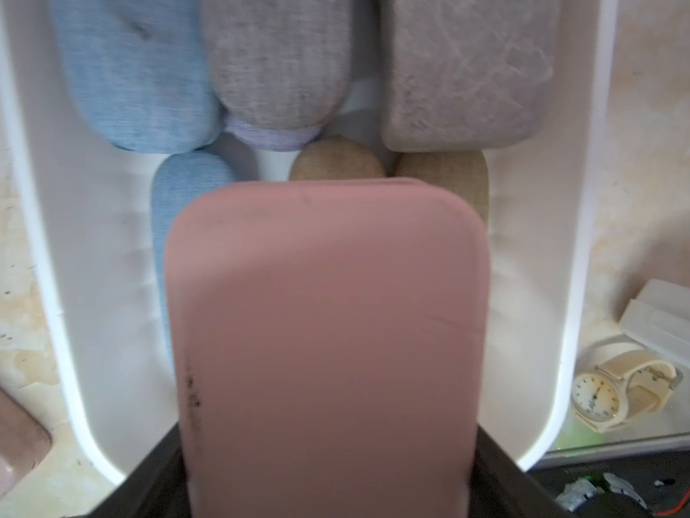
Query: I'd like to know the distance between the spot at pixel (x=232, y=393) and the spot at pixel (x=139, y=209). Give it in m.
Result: 0.164 meters.
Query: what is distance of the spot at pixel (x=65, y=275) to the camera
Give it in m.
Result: 0.129 meters.
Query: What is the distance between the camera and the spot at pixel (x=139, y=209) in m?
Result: 0.172 meters.
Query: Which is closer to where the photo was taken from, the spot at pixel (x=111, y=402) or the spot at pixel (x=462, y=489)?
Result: The spot at pixel (x=462, y=489).
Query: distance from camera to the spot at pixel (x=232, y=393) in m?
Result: 0.060 meters.
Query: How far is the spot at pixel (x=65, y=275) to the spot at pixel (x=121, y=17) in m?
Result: 0.111 meters.
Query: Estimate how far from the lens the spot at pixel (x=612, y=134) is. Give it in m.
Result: 0.216 meters.
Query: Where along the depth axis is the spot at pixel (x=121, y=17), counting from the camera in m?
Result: 0.113 meters.
